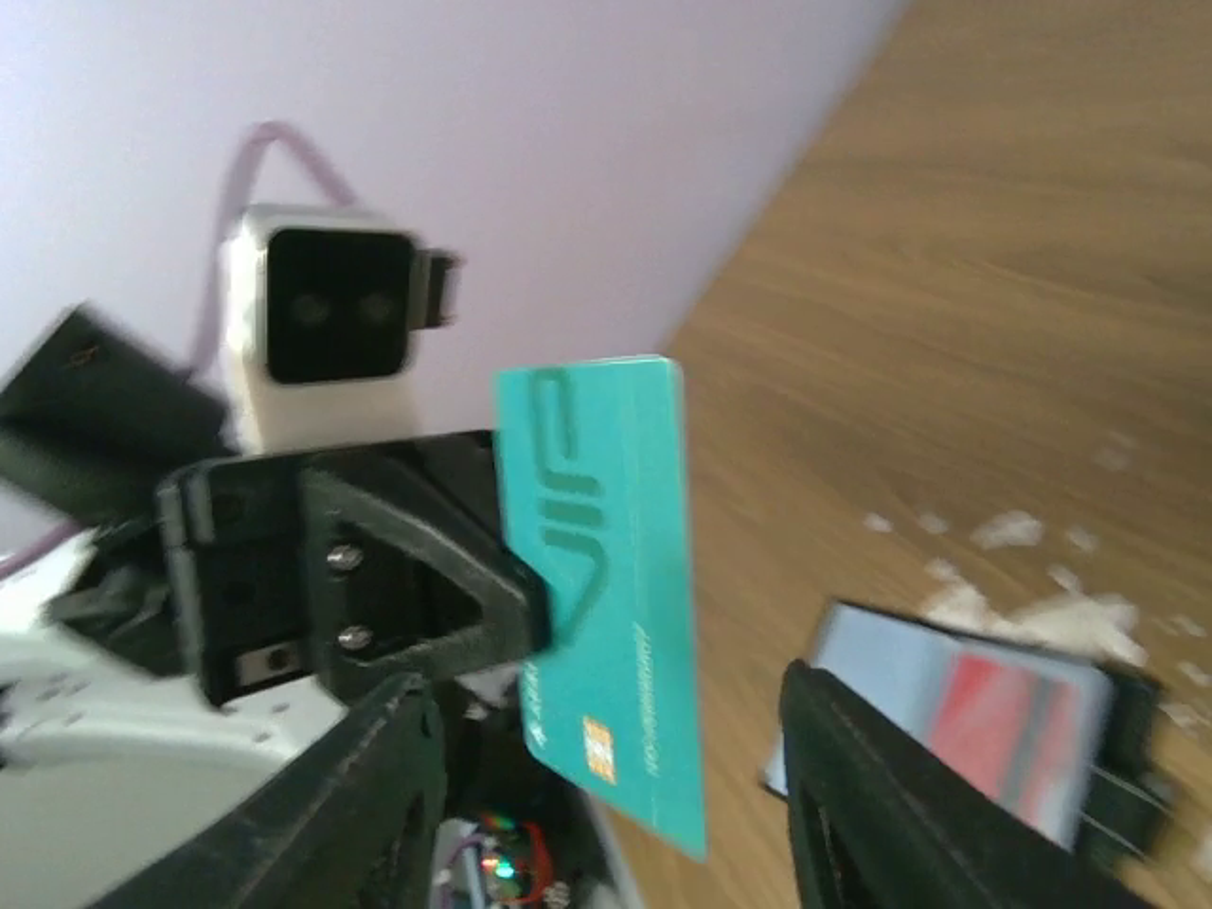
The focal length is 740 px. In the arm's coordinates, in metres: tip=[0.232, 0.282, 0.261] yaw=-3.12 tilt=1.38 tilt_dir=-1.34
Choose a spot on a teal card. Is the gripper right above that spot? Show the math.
Teal card: pixel (591, 445)
Spot straight below the gripper: below the image
Gap right in the image: about -0.003 m
Gap up in the image: about 0.052 m
Image right, in the arm's axes = (cos(yaw), sin(yaw)) = (cos(-3.12), sin(-3.12)) = (-1.000, -0.022)
Image up, in the arm's axes = (-sin(yaw), cos(yaw)) = (0.022, -1.000)
Move = gap right * image right + gap up * image up = -0.003 * (-1.000, -0.022) + 0.052 * (0.022, -1.000) = (0.004, -0.052) m
Goal = tip + move = (0.232, 0.282) + (0.004, -0.052) = (0.236, 0.230) m
Distance to move = sqrt(0.004^2 + (-0.052)^2) = 0.052 m
Lined up (within 0.02 m)? 0.052 >= 0.02, so no
